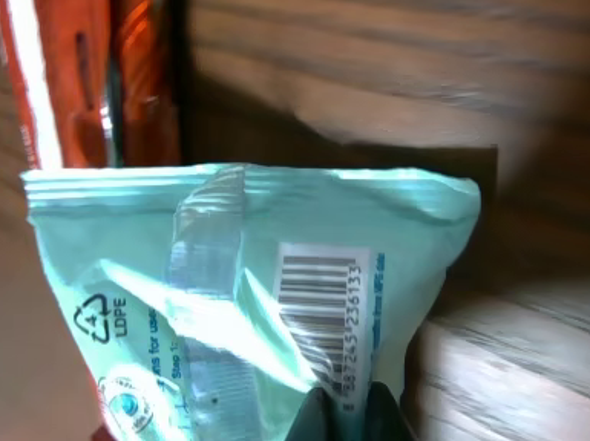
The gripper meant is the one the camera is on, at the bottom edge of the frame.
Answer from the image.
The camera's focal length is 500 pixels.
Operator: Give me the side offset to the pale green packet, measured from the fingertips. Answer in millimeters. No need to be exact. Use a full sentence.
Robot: The left-right offset of the pale green packet with respect to the end effector is 16 mm to the left.
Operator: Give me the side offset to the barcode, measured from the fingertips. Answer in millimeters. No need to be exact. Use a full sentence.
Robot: The left-right offset of the barcode with respect to the end effector is 3 mm to the left.
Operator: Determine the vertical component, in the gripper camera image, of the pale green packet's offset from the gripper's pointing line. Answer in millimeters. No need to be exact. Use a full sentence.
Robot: For the arm to point straight at the pale green packet, its up/down shift in the gripper's own frame is 31 mm up.
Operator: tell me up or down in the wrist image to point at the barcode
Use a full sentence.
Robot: From the wrist cam's viewpoint, getting the tool on the barcode means going up.
